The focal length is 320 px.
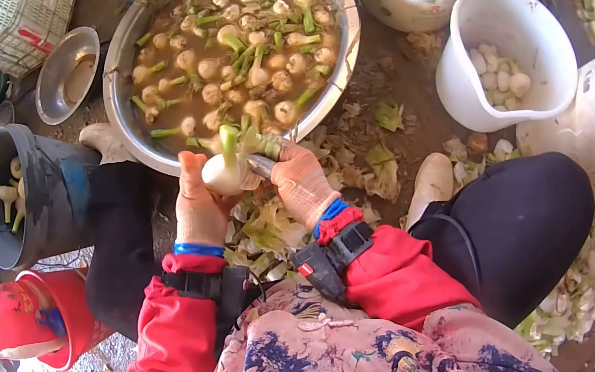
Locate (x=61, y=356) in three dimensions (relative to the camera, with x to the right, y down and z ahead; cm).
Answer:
(-61.3, 44.6, 55.2)

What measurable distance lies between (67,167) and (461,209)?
2.417 ft

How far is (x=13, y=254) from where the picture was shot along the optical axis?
522mm

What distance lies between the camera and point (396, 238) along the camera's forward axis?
355 millimetres

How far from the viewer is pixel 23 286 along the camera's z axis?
0.526m

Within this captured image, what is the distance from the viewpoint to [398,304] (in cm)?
30.4

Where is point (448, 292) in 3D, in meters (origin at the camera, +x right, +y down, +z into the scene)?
(0.159, 0.111, 0.290)

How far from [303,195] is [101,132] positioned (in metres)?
0.643

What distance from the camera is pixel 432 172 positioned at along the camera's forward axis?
2.073 feet

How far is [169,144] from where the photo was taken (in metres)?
0.634

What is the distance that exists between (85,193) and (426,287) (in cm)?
68.9

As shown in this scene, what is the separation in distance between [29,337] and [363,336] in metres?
0.752

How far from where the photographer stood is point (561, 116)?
441 millimetres

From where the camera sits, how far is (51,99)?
0.817 m

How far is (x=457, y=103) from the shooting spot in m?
0.565

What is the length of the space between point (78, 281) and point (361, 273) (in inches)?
28.17

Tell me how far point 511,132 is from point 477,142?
121 millimetres

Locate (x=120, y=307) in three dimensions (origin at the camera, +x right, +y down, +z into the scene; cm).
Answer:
(-34.4, 23.6, 50.8)
